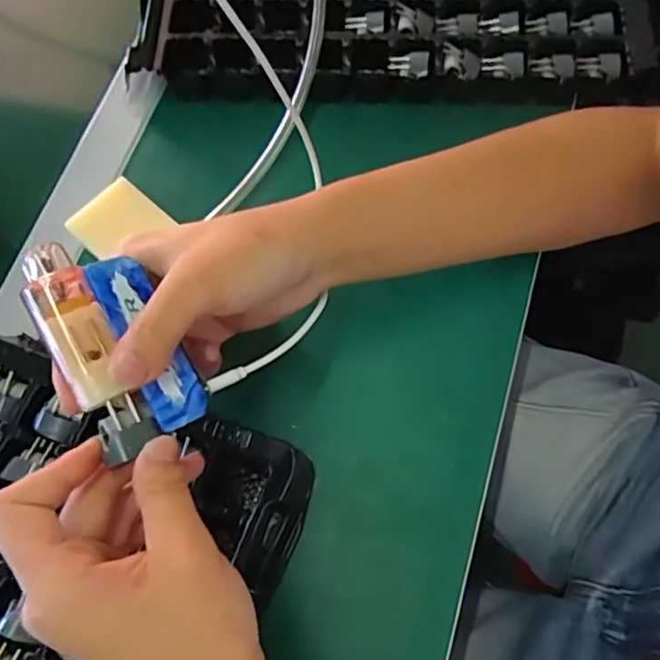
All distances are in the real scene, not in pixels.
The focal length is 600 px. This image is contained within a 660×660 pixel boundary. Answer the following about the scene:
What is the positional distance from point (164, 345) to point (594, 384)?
393 millimetres

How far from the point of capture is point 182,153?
1.481 ft

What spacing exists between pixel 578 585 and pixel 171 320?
347 mm

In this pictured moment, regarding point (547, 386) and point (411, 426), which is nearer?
point (411, 426)

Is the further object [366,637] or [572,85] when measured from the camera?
[572,85]

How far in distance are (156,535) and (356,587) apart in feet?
0.458

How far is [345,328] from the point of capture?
0.374 m

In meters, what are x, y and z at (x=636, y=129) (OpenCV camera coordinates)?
(0.181, -0.117, 0.349)

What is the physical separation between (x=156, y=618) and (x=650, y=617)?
333 mm

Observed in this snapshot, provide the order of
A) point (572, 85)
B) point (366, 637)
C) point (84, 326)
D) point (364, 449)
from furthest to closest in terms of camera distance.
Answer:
point (572, 85), point (364, 449), point (366, 637), point (84, 326)

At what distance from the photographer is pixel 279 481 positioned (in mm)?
316

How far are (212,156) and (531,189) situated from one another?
233mm

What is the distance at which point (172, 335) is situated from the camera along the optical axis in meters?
0.256

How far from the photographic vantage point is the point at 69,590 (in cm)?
21.9

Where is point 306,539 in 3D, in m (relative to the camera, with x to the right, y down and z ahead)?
(-0.013, 0.120, 0.333)

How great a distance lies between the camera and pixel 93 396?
10.08 inches

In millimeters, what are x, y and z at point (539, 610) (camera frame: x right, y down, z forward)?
(170, 227, 461)

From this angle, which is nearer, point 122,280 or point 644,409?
point 122,280

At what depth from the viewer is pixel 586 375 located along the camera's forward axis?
1.679 ft

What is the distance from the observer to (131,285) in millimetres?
270

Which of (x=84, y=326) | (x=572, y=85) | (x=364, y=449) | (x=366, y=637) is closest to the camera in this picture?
(x=84, y=326)

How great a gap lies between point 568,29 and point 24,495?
445 millimetres

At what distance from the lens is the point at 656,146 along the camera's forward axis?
0.338m
